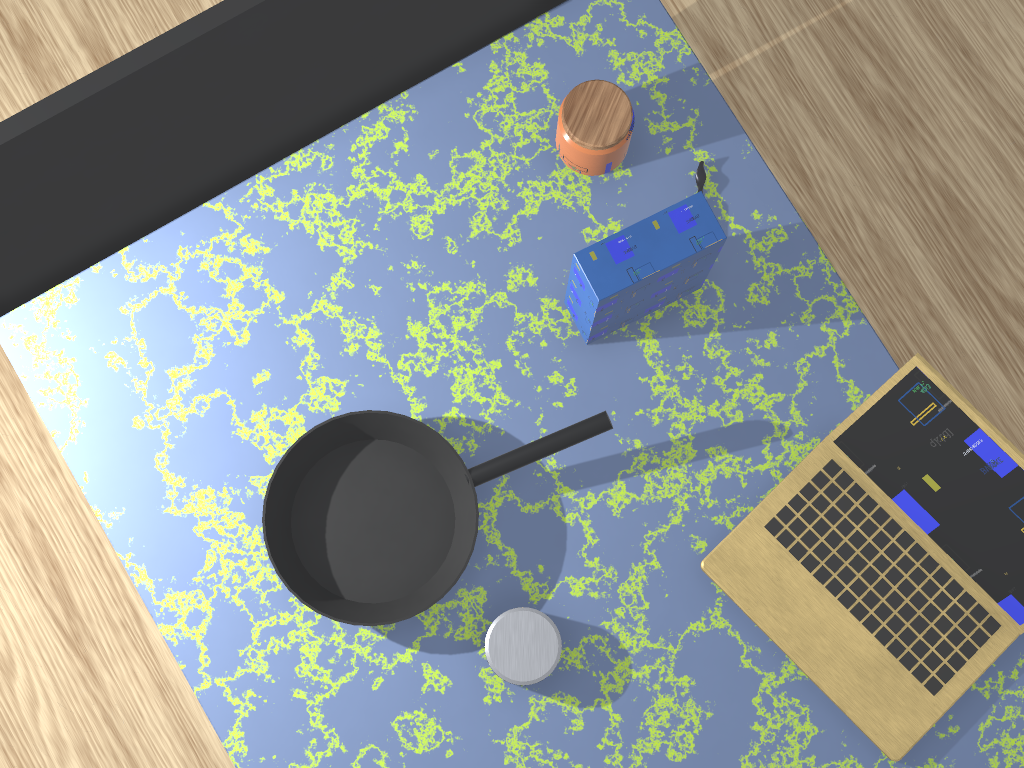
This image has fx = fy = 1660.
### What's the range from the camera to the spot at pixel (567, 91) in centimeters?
198 centimetres

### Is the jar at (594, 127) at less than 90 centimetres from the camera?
no

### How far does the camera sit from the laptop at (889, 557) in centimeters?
187 centimetres

